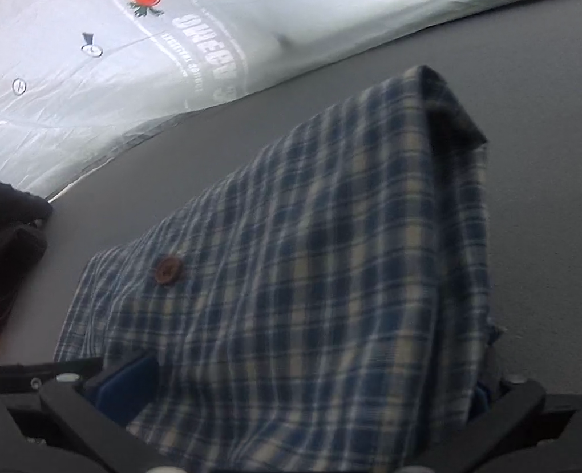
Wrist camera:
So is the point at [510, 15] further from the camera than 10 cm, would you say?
Yes.
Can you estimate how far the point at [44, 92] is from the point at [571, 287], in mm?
605 mm.
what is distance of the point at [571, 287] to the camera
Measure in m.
0.134 m.
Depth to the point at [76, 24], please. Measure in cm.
37.0 cm.
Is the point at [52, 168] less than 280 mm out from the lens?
No.
